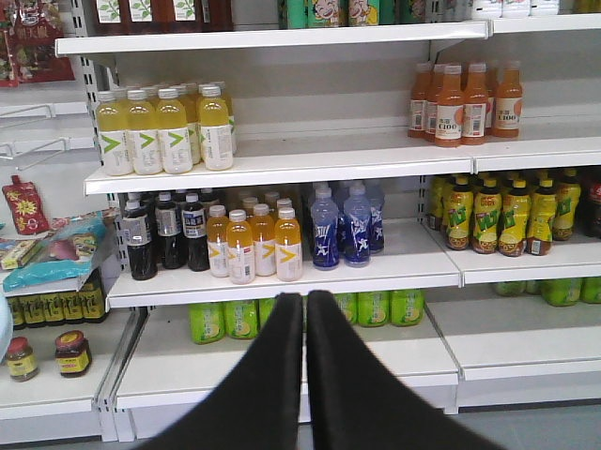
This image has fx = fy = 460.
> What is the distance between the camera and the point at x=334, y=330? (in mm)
about 95 millimetres
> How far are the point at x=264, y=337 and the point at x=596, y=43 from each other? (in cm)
about 156.4 centimetres
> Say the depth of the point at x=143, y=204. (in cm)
about 120.3 centimetres
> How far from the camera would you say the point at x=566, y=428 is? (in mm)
about 1222 millimetres
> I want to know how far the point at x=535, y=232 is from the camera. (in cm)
about 121.1 centimetres
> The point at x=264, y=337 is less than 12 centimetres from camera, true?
yes
